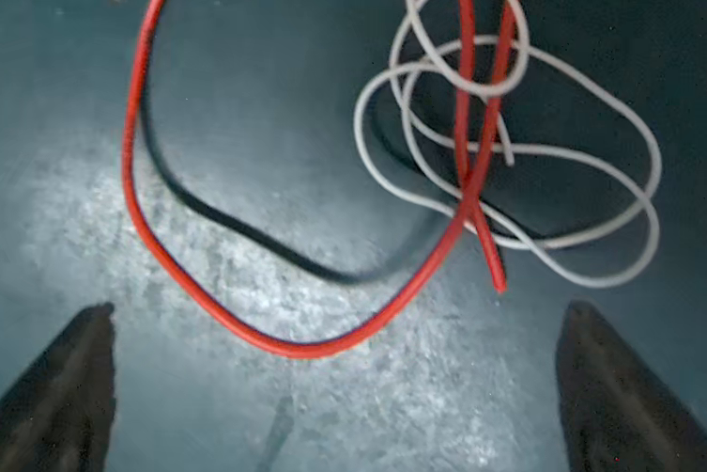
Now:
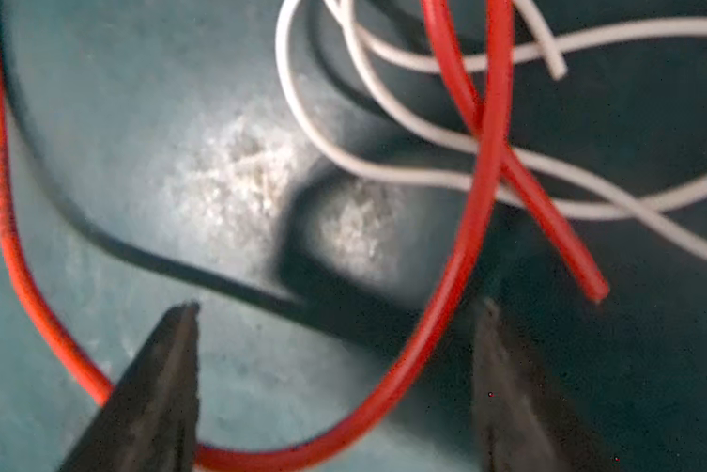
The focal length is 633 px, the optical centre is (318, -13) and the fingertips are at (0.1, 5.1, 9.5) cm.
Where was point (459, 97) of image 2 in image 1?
[460, 164]
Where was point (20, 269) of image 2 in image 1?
[131, 193]
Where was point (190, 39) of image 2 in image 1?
[289, 85]
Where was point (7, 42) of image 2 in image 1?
[155, 49]
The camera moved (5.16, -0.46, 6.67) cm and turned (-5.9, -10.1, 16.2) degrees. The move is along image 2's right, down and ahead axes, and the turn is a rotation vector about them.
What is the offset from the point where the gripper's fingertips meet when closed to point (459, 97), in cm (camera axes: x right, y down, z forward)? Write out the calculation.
In image 1: (460, 164)
Lens distortion: small
Without the rotation = (460, 164) rotated by (5.9, 10.1, -16.2) degrees = (615, 41)
Shift in x = 615 − 459 = 156 px
Pixels from centre = 615 − 318 = 297 px
Depth = (focal length × move right − pixels from centre × move ahead) / shift = (633 × 5.16 − 297 × 6.67) / 156 = (3266.28 − 1980.99) / 156 = 1285.29 / 156 = 8.2 cm
Right of the camera = (x − centre x) × depth / focal length = (459 − 318) × 8.2 / 633 = 1.8 cm
Down from the camera = (y − centre y) × depth / focal length = (97 − (-13)) × 8.2 / 633 = 1.4 cm
From the fingertips = (right, down, depth) − fingertips = (1.8, 1.4, 8.2) − (0.1, 5.1, 9.5) = (1.7, -3.7, -1.3) cm
Between the fingers? no
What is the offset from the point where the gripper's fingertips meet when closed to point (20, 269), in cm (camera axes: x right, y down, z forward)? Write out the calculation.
In image 1: (131, 193)
Lens distortion: small
Without the rotation = (131, 193) rotated by (5.9, 10.1, -16.2) degrees = (301, 145)
Shift in x = 301 − 20 = 281 px
Pixels from centre = 301 − 318 = -17 px
Depth = (focal length × move right − pixels from centre × move ahead) / shift = (633 × 5.16 − (-17) × 6.67) / 281 = (3266.28 − (-113.39)) / 281 = 3379.67 / 281 = 12.0 cm
Right of the camera ≈ -5.7 cm
Down from the camera ≈ 5.0 cm
From the fingertips = (right, down, depth) − fingertips = (-5.7, 5.0, 12.0) − (0.1, 5.1, 9.5) = (-5.8, -0.1, 2.5) cm
Between the fingers? no
